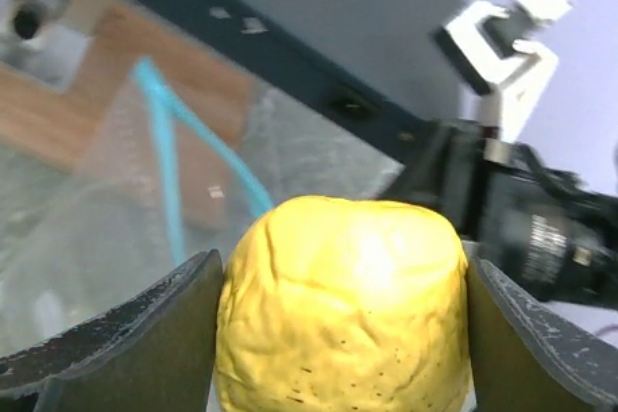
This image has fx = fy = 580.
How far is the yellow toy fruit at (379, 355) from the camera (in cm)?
12.8
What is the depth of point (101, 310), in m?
0.457
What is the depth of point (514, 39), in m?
0.256
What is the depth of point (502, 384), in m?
0.107
